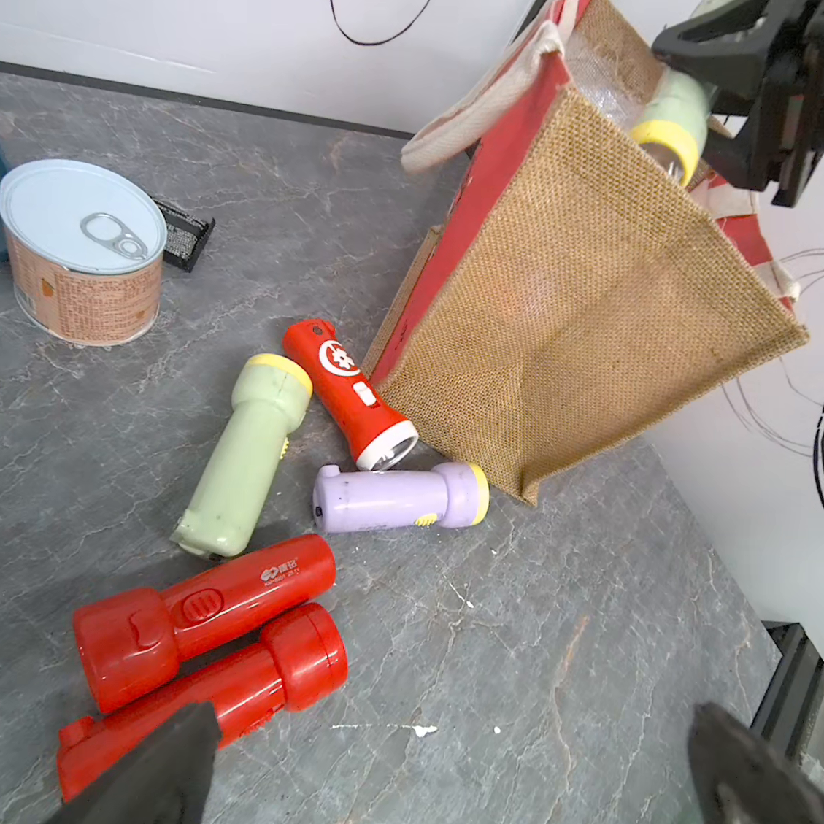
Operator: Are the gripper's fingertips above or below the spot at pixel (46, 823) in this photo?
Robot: In the photo, the gripper's fingertips are above the spot at pixel (46, 823).
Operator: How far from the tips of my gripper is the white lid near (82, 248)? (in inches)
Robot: I estimate 11.7 inches.
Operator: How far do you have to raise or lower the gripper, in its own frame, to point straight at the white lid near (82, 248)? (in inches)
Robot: You'd move 2.2 inches up.
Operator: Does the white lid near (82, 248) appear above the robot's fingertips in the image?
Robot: Yes.
